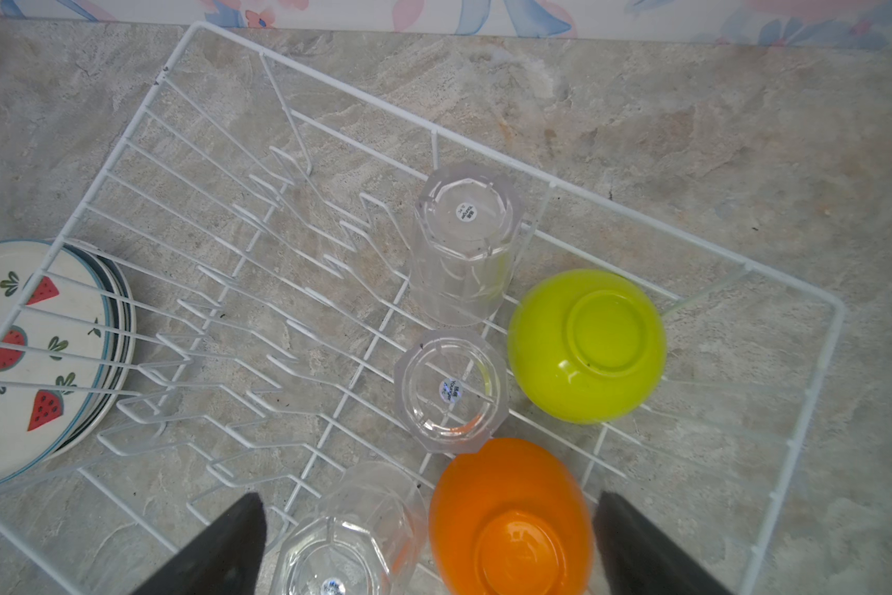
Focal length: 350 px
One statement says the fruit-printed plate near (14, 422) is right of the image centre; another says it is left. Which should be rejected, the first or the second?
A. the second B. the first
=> B
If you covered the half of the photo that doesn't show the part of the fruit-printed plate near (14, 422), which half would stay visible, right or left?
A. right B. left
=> B
